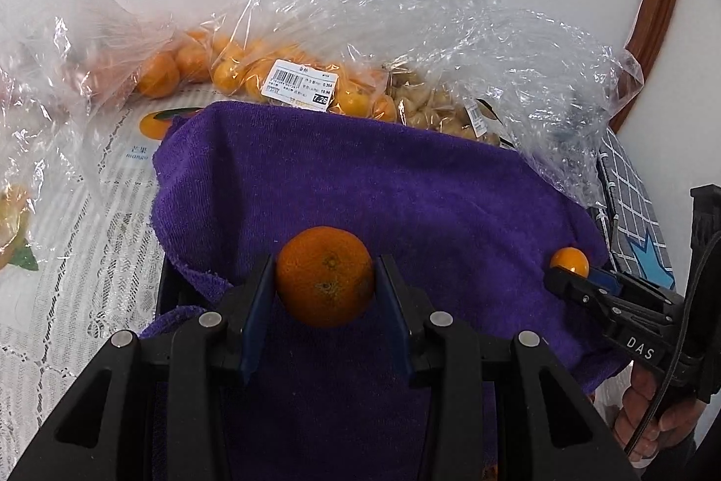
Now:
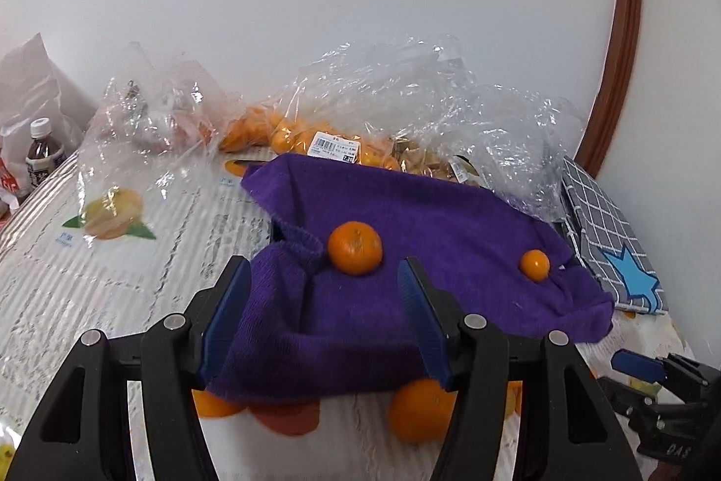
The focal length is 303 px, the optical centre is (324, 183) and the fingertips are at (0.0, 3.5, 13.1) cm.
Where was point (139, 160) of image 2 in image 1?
[20, 145]
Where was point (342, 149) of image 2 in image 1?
[313, 84]
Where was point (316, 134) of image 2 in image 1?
[276, 63]
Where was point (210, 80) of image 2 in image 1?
[115, 5]
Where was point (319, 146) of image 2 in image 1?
[279, 81]
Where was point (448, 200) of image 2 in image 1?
[463, 166]
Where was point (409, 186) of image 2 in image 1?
[410, 147]
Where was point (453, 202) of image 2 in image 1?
[469, 169]
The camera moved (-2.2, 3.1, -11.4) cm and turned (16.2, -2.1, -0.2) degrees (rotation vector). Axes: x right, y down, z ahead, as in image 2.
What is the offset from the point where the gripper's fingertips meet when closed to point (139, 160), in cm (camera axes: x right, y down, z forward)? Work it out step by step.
Same point in image 1: (20, 145)
Lens distortion: too large to triangulate
Depth ~ 23.9 cm
Right of the camera ~ -16.9 cm
Down from the camera ~ -2.1 cm
Offset = (right, down, depth) - fingertips = (-16.9, -2.1, 23.9) - (0.0, 3.5, 13.1) = (-16.9, -5.6, 10.8) cm
Would the fingertips close on that exact spot? no
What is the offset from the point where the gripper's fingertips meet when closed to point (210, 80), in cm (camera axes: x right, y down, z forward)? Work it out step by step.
Same point in image 1: (115, 5)
Lens distortion: too large to triangulate
Depth ~ 30.6 cm
Right of the camera ~ -12.6 cm
Down from the camera ~ -11.5 cm
Offset = (right, down, depth) - fingertips = (-12.6, -11.5, 30.6) - (0.0, 3.5, 13.1) = (-12.6, -15.0, 17.5) cm
Would the fingertips close on that exact spot? no
